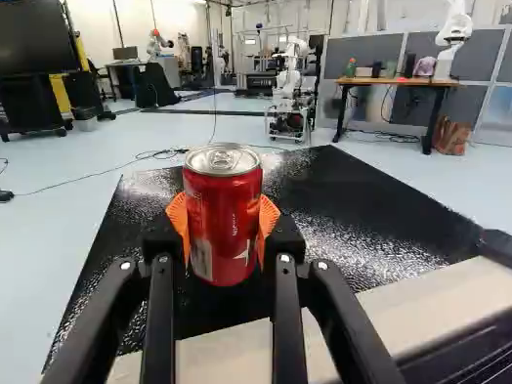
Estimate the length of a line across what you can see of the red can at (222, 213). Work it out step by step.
Real span ≈ 12.2 cm
Edges: (222, 144), (222, 285)
Span in pixels = 285 - 144 = 141 px
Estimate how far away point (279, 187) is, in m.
0.40
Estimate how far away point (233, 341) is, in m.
0.18
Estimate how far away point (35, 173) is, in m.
2.39
